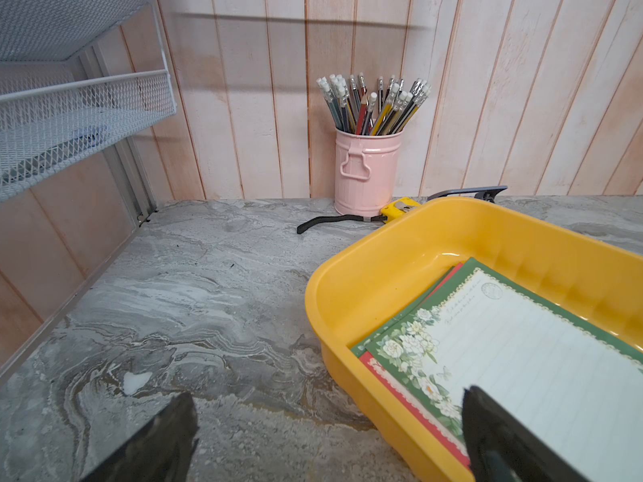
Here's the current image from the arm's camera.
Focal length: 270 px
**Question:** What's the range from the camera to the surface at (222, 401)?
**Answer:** It's about 0.195 metres away.

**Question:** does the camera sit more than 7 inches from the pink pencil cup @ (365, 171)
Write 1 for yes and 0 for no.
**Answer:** 1

